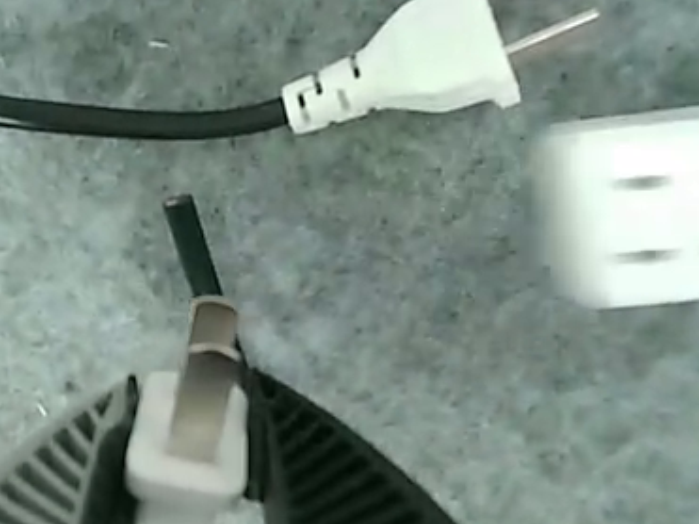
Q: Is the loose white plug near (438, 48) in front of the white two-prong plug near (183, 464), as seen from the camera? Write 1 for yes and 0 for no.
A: 0
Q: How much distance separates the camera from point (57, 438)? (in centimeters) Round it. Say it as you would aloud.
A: eleven centimetres
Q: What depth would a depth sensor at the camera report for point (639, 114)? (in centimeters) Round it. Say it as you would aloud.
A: sixteen centimetres
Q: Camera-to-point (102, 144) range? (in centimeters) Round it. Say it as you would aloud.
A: sixteen centimetres
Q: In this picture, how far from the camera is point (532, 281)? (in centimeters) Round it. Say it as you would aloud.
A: seventeen centimetres
